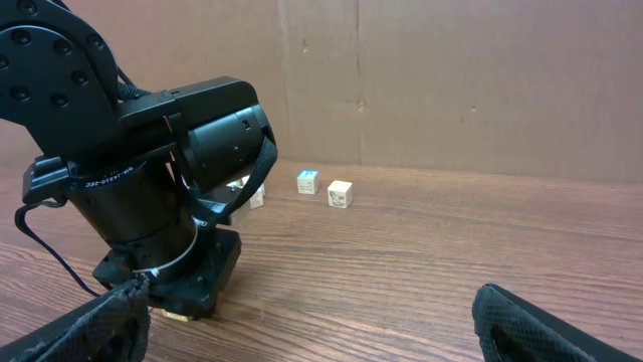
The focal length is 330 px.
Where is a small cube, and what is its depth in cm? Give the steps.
Location: (340, 189)
Edges: (340, 181), (340, 207)
Apparent size = 207 − 181 = 26 px
True size ≈ 4.0 cm
Distance = focal length × true size ÷ apparent size = 330 × 4.0 ÷ 26 = 50.8 cm
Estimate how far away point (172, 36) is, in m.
0.689
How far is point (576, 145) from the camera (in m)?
0.507
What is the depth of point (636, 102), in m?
0.460
